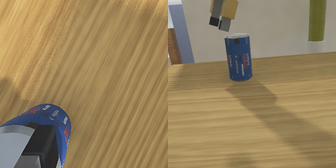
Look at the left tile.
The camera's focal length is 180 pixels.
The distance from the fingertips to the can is 3 inches.
